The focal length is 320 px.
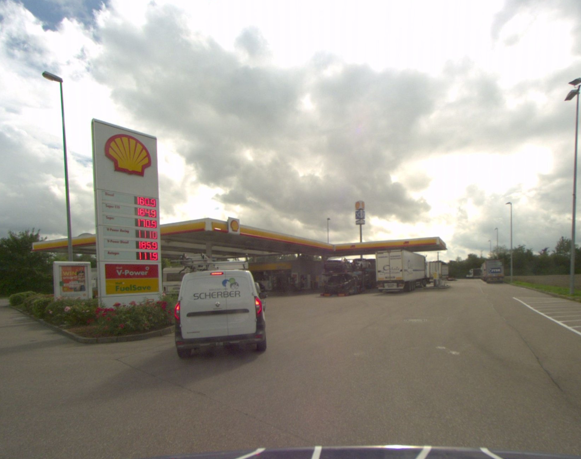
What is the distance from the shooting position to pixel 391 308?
15337mm

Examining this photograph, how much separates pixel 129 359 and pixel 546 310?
50.3ft

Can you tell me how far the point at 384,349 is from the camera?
6.78 metres

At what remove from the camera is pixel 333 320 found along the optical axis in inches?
478

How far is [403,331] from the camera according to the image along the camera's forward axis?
352 inches

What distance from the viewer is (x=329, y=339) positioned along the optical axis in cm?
818

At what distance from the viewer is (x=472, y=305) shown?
15.2 meters

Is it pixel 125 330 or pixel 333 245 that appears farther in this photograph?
pixel 333 245

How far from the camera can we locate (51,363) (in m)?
7.43

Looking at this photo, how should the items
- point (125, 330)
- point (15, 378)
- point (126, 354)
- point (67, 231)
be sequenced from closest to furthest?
point (15, 378) < point (126, 354) < point (125, 330) < point (67, 231)

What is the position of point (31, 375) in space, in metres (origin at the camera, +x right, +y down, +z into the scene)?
(-5.02, 2.87, 6.38)

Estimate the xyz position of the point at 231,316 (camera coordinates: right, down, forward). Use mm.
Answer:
(-1118, 1678, 6168)

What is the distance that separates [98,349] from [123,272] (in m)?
3.44

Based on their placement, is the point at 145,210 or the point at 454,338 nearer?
the point at 454,338

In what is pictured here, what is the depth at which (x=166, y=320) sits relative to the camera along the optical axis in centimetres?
1057

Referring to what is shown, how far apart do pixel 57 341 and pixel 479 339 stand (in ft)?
40.8

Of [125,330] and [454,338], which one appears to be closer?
[454,338]

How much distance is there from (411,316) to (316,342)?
5.86 meters

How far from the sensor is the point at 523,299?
709 inches

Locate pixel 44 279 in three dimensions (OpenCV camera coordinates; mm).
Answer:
(-36566, 7782, 51409)

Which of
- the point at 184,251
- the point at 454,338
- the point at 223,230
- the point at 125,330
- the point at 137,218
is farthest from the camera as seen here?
the point at 184,251

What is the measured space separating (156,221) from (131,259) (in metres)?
1.69

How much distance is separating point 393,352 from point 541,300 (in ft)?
52.8
